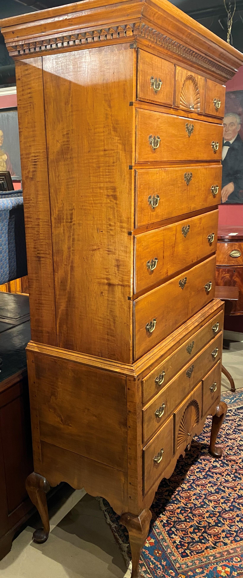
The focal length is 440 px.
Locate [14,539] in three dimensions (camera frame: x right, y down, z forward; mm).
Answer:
(-557, 1301, 2305)

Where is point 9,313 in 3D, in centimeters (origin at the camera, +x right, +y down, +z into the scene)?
(-77, 17, 305)

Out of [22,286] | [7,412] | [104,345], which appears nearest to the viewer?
[104,345]

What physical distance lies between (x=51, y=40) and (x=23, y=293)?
3454mm

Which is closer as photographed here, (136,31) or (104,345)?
(136,31)

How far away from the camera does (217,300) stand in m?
2.70

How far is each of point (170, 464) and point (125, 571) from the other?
52 centimetres

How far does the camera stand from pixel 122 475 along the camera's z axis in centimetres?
186

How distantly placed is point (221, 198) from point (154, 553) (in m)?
3.35

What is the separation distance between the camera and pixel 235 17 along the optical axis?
156 inches

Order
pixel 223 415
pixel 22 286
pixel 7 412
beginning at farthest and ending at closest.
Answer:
1. pixel 22 286
2. pixel 223 415
3. pixel 7 412

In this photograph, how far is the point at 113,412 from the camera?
1811 mm

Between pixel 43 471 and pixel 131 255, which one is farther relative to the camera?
pixel 43 471

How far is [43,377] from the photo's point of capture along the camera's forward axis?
200 cm

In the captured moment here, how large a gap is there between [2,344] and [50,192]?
1102 mm

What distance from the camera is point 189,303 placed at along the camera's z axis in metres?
2.30

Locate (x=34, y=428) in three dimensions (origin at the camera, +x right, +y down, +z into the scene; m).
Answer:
(-0.41, 0.66, 2.11)

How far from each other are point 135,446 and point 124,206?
37.4 inches

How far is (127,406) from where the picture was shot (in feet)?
5.77

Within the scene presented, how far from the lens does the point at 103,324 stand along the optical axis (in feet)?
5.87

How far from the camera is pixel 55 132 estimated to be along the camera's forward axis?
5.59 ft

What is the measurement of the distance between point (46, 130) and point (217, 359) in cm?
172
